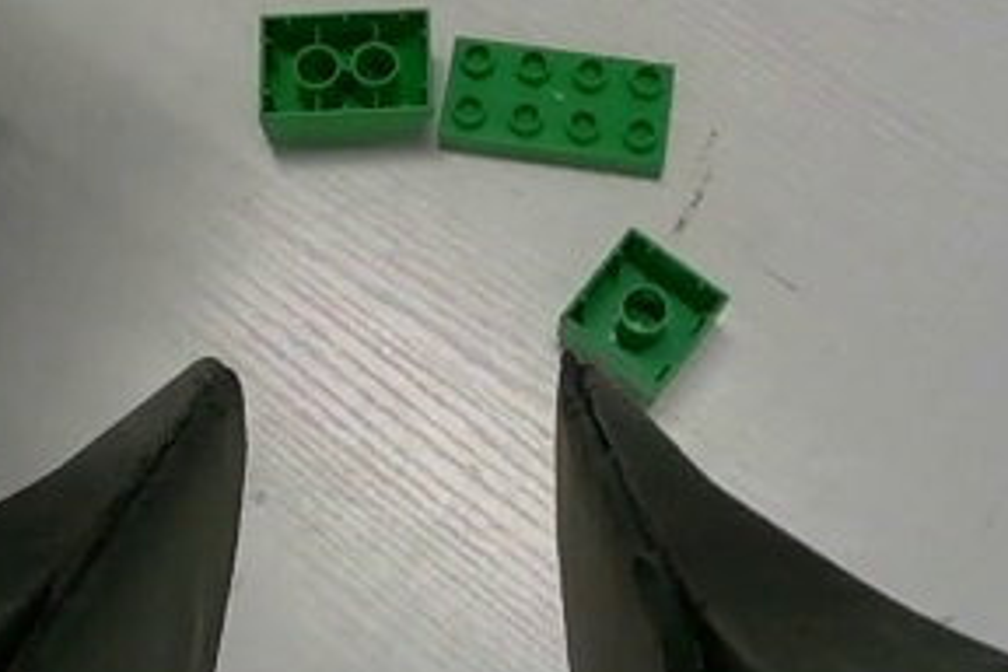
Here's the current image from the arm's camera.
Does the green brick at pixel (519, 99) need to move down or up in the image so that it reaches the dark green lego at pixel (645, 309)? Down.
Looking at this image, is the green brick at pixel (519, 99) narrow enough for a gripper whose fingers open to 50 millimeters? Yes.
